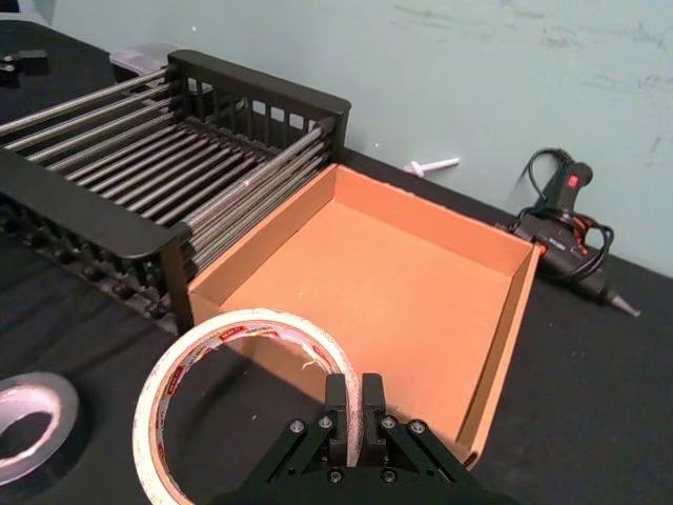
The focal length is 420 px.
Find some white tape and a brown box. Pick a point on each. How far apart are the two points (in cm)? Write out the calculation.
White tape: at (265, 323), depth ≈ 19.7 cm
Brown box: at (419, 288), depth ≈ 34.6 cm
Offset across the image ≈ 10.2 cm
Depth offset = 34.6 - 19.7 = 14.9 cm
Total distance = sqrt(offset across the image^2 + depth offset^2) = sqrt(10.2^2 + 14.9^2) = 18.1 cm
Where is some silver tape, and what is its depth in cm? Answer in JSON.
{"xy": [28, 470], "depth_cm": 19.6}
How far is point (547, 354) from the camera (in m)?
0.311
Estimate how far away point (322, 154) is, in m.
0.395
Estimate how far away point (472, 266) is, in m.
0.374
